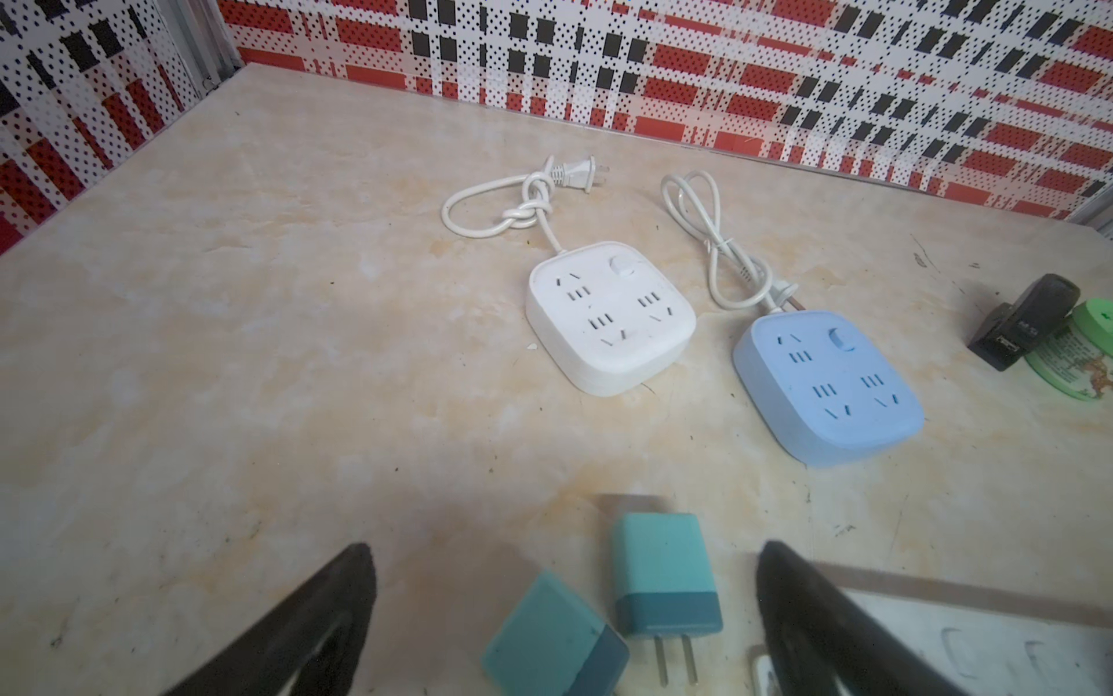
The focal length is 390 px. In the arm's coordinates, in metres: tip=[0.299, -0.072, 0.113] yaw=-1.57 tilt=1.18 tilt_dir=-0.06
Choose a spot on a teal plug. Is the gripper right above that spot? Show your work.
Teal plug: pixel (666, 593)
Spot straight below the gripper: (528, 623)
Error right in the image ≈ 0.059 m
Error up in the image ≈ 0.011 m
Image right, in the arm's axes = (cos(yaw), sin(yaw)) = (cos(-1.57), sin(-1.57)) = (0.001, -1.000)
Image up, in the arm's axes = (-sin(yaw), cos(yaw)) = (1.000, 0.001)
Move = error right · image right + error up · image up = 0.059 · (0.001, -1.000) + 0.011 · (1.000, 0.001) = (0.011, -0.059) m
Target = tip + move = (0.299, -0.072) + (0.011, -0.059) = (0.310, -0.131) m
Length of the move = √(0.011² + (-0.059)²) = 0.060 m
Lined up (within 0.02 m)? 0.060 ≥ 0.02, so no
